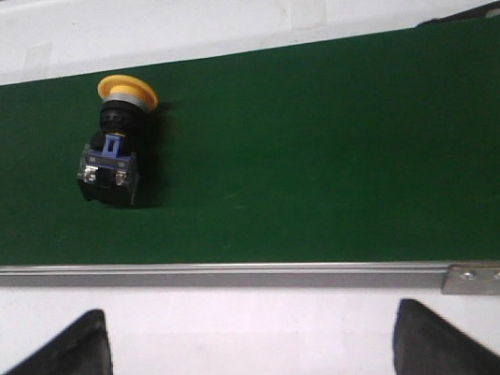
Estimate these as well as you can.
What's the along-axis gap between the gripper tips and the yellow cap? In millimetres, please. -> 203
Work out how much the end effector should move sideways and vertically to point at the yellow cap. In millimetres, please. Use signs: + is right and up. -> (-88, 45)
